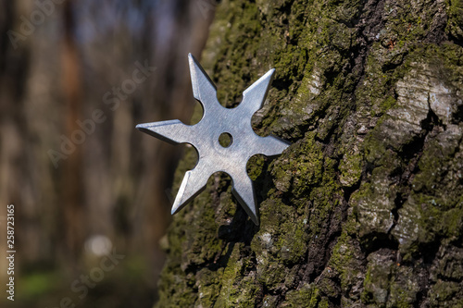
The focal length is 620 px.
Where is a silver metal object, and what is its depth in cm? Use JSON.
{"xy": [210, 139], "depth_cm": 33.5}
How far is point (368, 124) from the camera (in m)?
0.338
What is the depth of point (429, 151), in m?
0.331
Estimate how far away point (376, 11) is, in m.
0.341
